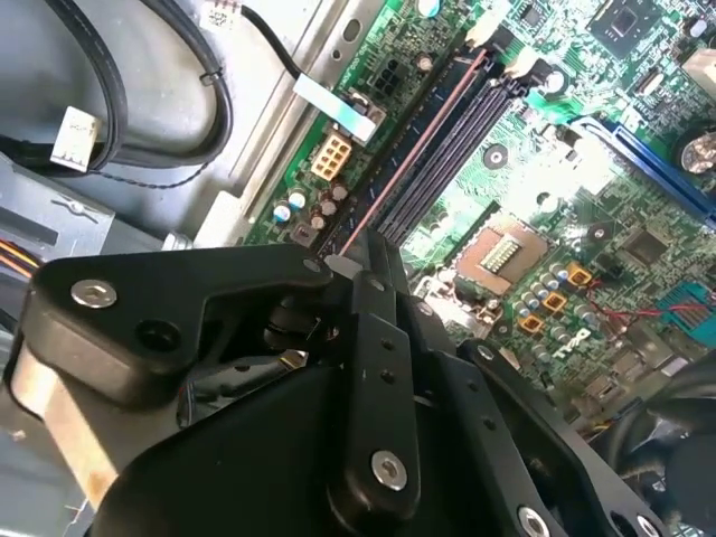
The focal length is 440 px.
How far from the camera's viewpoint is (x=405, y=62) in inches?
7.24

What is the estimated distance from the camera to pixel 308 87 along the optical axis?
174 mm

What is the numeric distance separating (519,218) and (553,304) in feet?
0.190

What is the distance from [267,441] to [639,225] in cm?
23.5

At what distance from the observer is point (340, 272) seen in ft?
0.410

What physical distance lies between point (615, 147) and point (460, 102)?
7.3 centimetres

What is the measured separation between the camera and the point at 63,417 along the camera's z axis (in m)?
0.064

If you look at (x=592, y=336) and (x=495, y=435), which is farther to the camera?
(x=592, y=336)

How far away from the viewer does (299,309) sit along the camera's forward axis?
0.351 ft

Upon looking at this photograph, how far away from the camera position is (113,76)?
171 millimetres

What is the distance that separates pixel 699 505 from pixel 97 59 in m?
0.308

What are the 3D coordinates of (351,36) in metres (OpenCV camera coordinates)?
(-0.002, -0.098, 0.187)

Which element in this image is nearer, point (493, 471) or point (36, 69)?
point (493, 471)

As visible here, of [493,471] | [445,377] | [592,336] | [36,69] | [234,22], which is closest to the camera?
[493,471]

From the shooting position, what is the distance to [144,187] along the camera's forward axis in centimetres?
21.9

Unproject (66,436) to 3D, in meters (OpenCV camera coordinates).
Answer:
(-0.042, 0.025, 0.064)

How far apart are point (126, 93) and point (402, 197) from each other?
5.29 inches

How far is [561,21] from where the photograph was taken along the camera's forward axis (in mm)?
180

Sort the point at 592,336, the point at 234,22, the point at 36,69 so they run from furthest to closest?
the point at 592,336 → the point at 36,69 → the point at 234,22

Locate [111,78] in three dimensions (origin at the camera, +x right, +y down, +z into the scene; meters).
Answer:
(-0.096, -0.074, 0.171)

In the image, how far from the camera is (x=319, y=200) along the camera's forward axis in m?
0.206

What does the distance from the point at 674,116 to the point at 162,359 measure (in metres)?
0.238

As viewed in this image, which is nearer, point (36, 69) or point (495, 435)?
point (495, 435)
